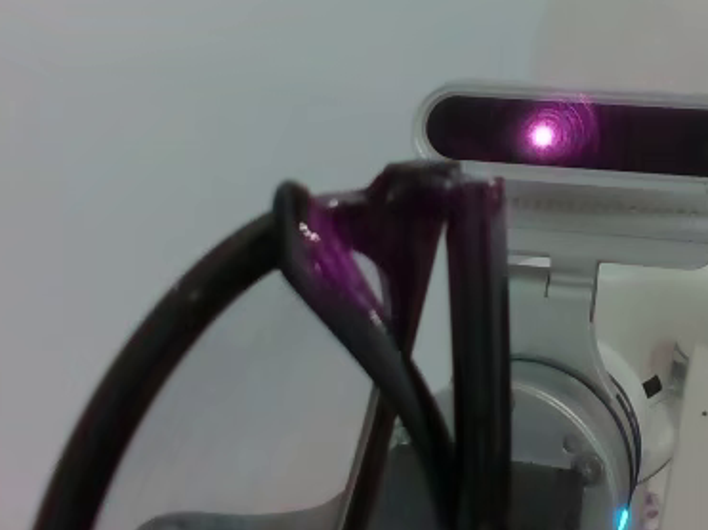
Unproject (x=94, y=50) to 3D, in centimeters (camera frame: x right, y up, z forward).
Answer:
(-16.0, 13.3, 72.3)

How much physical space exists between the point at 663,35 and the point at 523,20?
1.175 meters

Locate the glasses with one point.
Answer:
(336, 408)

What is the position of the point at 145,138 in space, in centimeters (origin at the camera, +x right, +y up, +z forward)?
(-12.8, 7.9, 72.3)

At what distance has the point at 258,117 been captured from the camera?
719 millimetres

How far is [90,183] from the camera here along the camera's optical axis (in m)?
0.727

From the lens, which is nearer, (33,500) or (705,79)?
(33,500)

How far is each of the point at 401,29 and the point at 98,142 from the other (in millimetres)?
200

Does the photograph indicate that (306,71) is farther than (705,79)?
No

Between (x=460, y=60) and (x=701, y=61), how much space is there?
3.973ft

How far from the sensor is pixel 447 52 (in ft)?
2.335

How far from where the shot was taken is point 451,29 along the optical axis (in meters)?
0.711

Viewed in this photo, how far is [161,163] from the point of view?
0.724 m

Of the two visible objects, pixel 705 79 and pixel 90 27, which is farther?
pixel 705 79

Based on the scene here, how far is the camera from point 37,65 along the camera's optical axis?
725mm

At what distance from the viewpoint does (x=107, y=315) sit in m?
0.731

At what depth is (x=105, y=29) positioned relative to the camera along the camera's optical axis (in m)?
0.722

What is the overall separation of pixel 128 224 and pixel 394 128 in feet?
0.571
